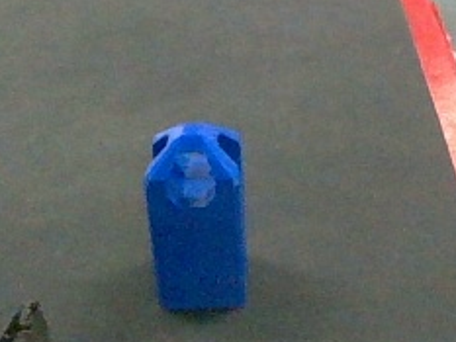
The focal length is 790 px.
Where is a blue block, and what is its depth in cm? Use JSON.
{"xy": [192, 178], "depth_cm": 37.5}
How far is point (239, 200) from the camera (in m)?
0.38
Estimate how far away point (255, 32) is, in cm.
75.9
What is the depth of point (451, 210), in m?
0.49
